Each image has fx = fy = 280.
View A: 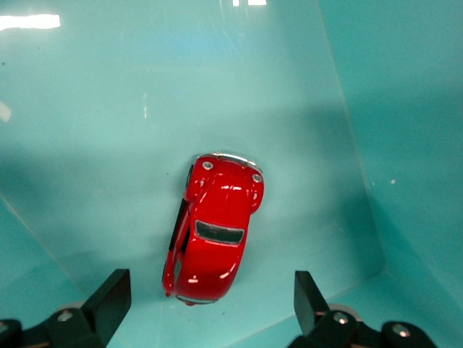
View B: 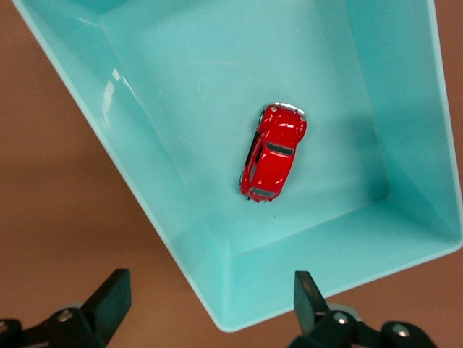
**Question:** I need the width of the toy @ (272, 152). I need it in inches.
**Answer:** Probably around 1.9 inches.

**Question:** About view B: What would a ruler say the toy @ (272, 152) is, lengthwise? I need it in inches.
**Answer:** close to 4.3 inches

